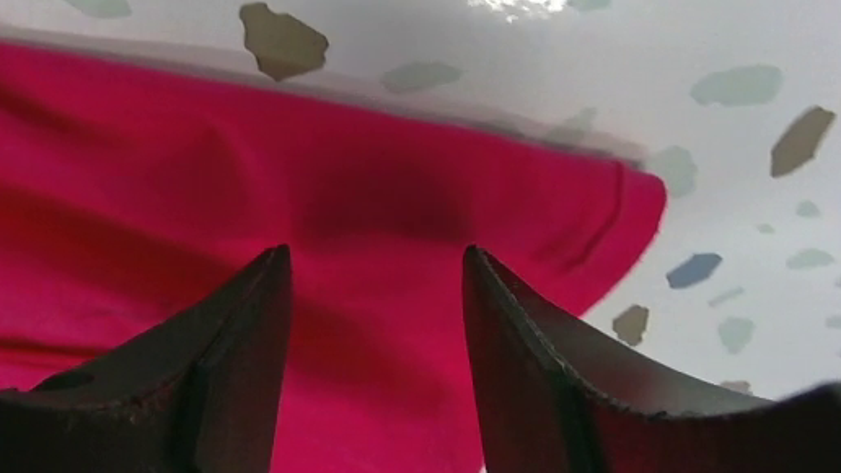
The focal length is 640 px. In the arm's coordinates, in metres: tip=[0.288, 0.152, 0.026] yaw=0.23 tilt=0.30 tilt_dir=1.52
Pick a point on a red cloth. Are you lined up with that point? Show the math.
Red cloth: at (44, 201)
Spot straight below the gripper: (371, 228)
Error right in the picture: about -0.078 m
Error up in the picture: about 0.011 m
Picture right, in the arm's axes = (cos(yaw), sin(yaw)) = (cos(0.23), sin(0.23)) = (0.974, 0.228)
Picture up, in the arm's axes = (-sin(yaw), cos(yaw)) = (-0.228, 0.974)
Move = error right * picture right + error up * picture up = -0.078 * (0.974, 0.228) + 0.011 * (-0.228, 0.974) = (-0.078, -0.007) m
New position = tip + move = (0.288, 0.152) + (-0.078, -0.007) = (0.210, 0.145) m
Distance to move = sqrt((-0.078)^2 + (-0.007)^2) = 0.078 m
Lined up (within 0.02 m)? 0.078 >= 0.02, so no
